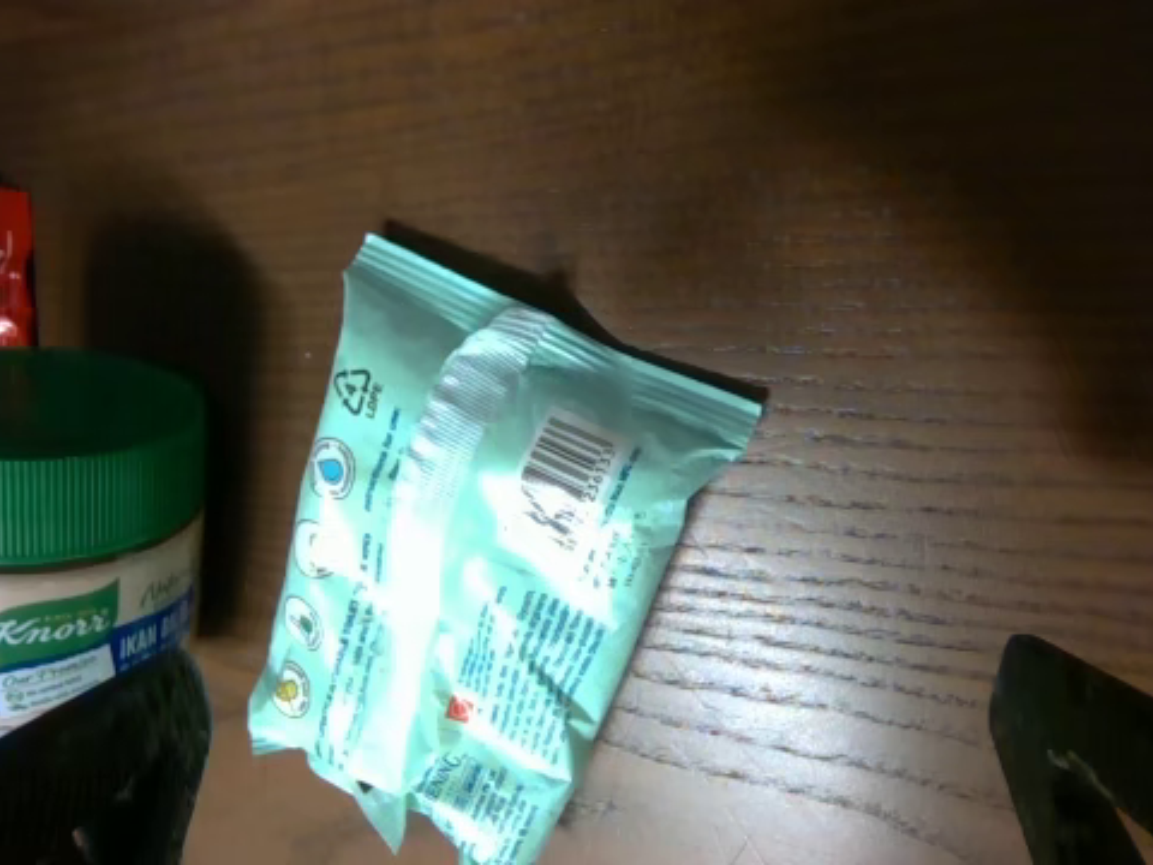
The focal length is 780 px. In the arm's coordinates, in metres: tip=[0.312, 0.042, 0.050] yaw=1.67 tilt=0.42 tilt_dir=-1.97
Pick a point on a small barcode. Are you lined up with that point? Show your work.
Small barcode: pixel (570, 460)
Going straight down, the gripper lands at: (706, 538)
Gap right in the picture ≈ -0.022 m
Gap up in the picture ≈ 0.018 m
Picture right, in the arm's axes = (cos(yaw), sin(yaw)) = (cos(1.67), sin(1.67)) = (-0.099, 0.995)
Picture up, in the arm's axes = (-sin(yaw), cos(yaw)) = (-0.995, -0.099)
Move = gap right × picture right + gap up × picture up = -0.022 × (-0.099, 0.995) + 0.018 × (-0.995, -0.099) = (-0.016, -0.024) m
Goal = tip + move = (0.312, 0.042) + (-0.016, -0.024) = (0.296, 0.018) m
Length of the move = √((-0.016)² + (-0.024)²) = 0.029 m
Lined up (within 0.02 m)? 0.029 ≥ 0.02, so no
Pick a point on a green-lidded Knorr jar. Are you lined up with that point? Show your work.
Green-lidded Knorr jar: pixel (20, 455)
Going straight down, the gripper lands at: (706, 538)
Gap right in the picture ≈ -0.120 m
Gap up in the picture ≈ 0.017 m
Picture right, in the arm's axes = (cos(yaw), sin(yaw)) = (cos(1.67), sin(1.67)) = (-0.099, 0.995)
Picture up, in the arm's axes = (-sin(yaw), cos(yaw)) = (-0.995, -0.099)
Move = gap right × picture right + gap up × picture up = -0.120 × (-0.099, 0.995) + 0.017 × (-0.995, -0.099) = (-0.005, -0.121) m
Goal = tip + move = (0.312, 0.042) + (-0.005, -0.121) = (0.307, -0.079) m
Length of the move = √((-0.005)² + (-0.121)²) = 0.121 m
Lined up (within 0.02 m)? 0.121 ≥ 0.02, so no
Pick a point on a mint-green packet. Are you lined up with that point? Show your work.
Mint-green packet: pixel (515, 455)
Going straight down, the gripper lands at: (706, 538)
Gap right in the picture ≈ -0.032 m
Gap up in the picture ≈ 0.018 m
Picture right, in the arm's axes = (cos(yaw), sin(yaw)) = (cos(1.67), sin(1.67)) = (-0.099, 0.995)
Picture up, in the arm's axes = (-sin(yaw), cos(yaw)) = (-0.995, -0.099)
Move = gap right × picture right + gap up × picture up = -0.032 × (-0.099, 0.995) + 0.018 × (-0.995, -0.099) = (-0.015, -0.034) m
Goal = tip + move = (0.312, 0.042) + (-0.015, -0.034) = (0.297, 0.008) m
Length of the move = √((-0.015)² + (-0.034)²) = 0.037 m
Lined up (within 0.02 m)? 0.037 ≥ 0.02, so no
